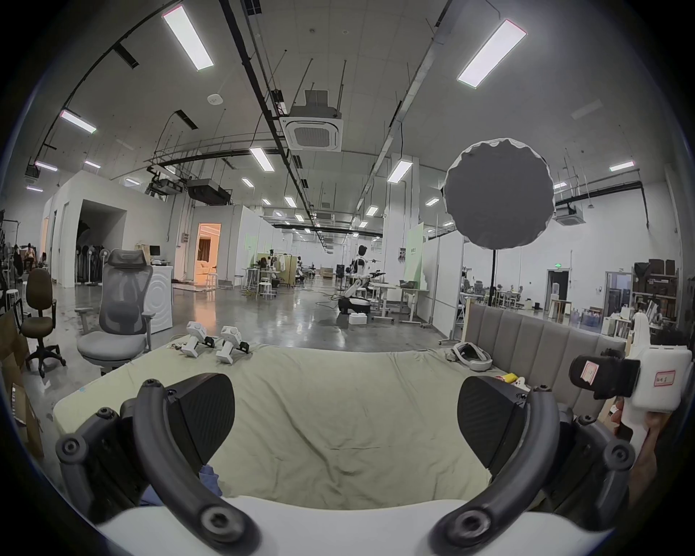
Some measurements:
Which is further into the scene, the spot at (308, 303) or the spot at (319, 273)? Answer: The spot at (319, 273).
Which is further into the scene, the spot at (395, 365) or the spot at (396, 231)? Answer: The spot at (396, 231).
Which is further into the scene, the spot at (435, 245) or the spot at (263, 337)? Answer: The spot at (435, 245).
I need to know if the spot at (198, 251) is closer than 15 metres to the camera. Answer: Yes.
Straight-line distance, the spot at (198, 251) to the spot at (396, 231)? Answer: 7.09 metres.
